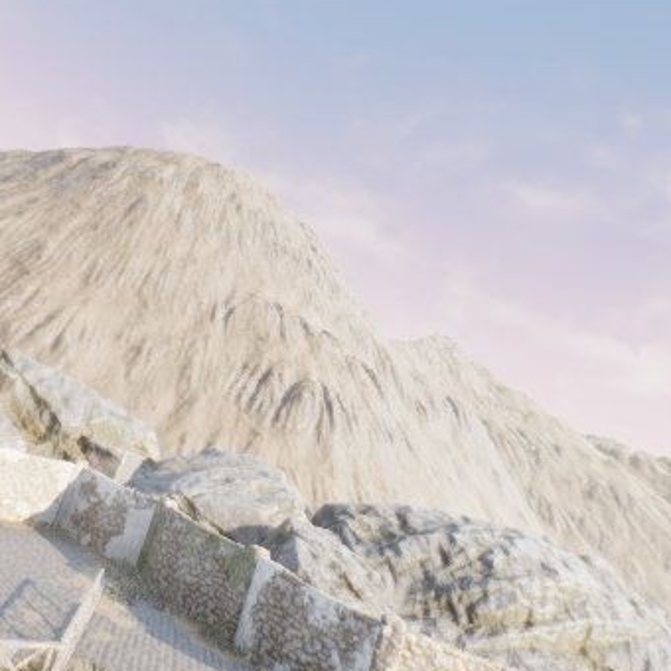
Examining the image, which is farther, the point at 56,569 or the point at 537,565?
the point at 537,565

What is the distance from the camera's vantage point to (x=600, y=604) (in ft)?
96.0

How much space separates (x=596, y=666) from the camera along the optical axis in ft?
85.3

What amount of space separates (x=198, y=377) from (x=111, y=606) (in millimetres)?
38111

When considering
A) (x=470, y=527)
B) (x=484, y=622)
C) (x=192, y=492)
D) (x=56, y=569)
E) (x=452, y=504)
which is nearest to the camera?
(x=56, y=569)

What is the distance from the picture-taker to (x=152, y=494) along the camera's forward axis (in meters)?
29.6

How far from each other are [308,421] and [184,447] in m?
12.7

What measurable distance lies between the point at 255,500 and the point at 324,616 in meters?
9.92

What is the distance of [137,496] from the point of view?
28489 mm

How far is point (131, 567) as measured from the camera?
2707cm

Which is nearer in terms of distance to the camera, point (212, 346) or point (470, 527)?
point (470, 527)

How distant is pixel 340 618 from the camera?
66.0 feet

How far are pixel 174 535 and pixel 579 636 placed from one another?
1626 cm

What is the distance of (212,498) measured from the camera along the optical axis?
2911 centimetres

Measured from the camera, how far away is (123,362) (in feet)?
188

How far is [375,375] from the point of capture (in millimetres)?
77704

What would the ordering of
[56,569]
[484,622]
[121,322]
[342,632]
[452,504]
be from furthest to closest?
[452,504] → [121,322] → [484,622] → [56,569] → [342,632]

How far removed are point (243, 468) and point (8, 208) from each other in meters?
57.3

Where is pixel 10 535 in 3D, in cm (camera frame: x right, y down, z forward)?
(-1355, 827, 2581)

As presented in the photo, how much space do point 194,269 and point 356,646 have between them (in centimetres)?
6141

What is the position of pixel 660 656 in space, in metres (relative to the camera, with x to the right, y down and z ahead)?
(12.48, 12.40, 27.73)

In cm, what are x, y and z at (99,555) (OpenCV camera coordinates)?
(-1050, 963, 2791)

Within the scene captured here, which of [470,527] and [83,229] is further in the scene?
[83,229]
